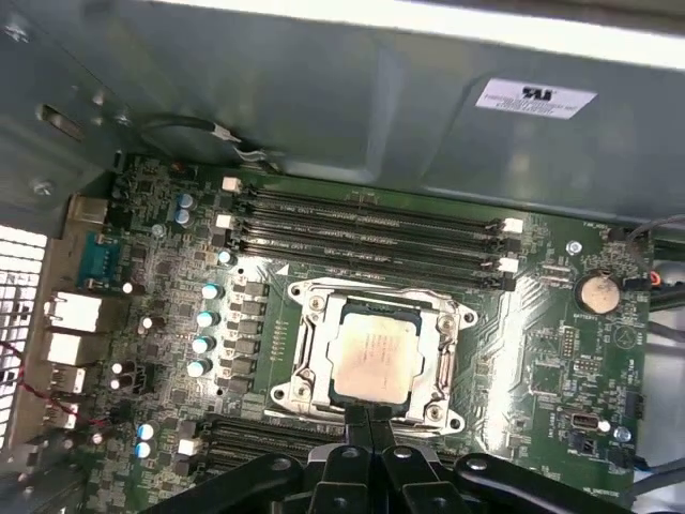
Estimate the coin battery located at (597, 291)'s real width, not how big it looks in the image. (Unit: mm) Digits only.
23
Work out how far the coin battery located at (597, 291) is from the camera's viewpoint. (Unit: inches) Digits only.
8.9
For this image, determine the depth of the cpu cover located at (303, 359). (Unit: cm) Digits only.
22.8
